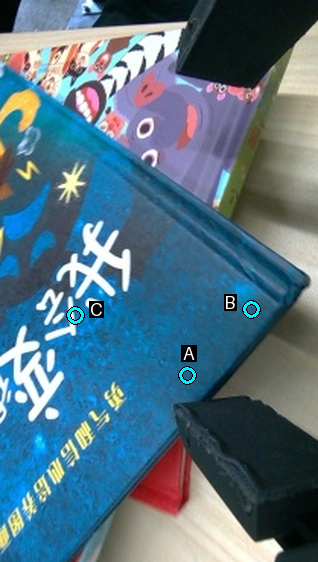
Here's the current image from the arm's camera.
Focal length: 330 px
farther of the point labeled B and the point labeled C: the point labeled C
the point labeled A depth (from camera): 8.8 cm
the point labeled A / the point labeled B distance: 2.5 cm
